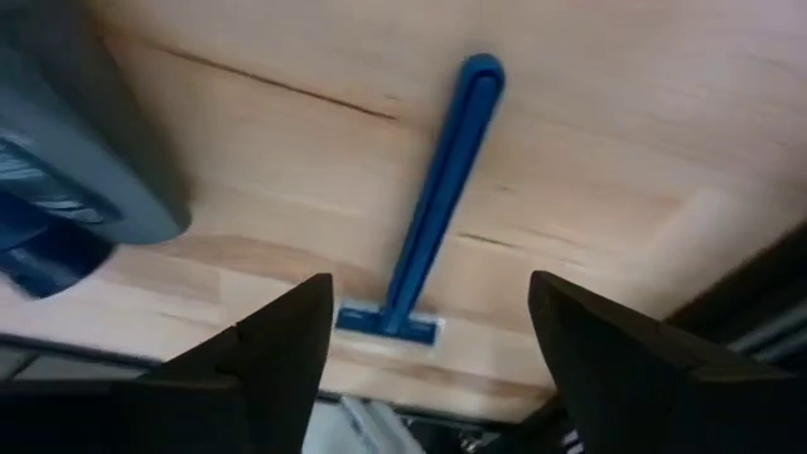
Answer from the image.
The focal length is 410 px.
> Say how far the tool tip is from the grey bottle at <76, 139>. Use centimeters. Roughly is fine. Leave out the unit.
9
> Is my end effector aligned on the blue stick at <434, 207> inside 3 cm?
yes
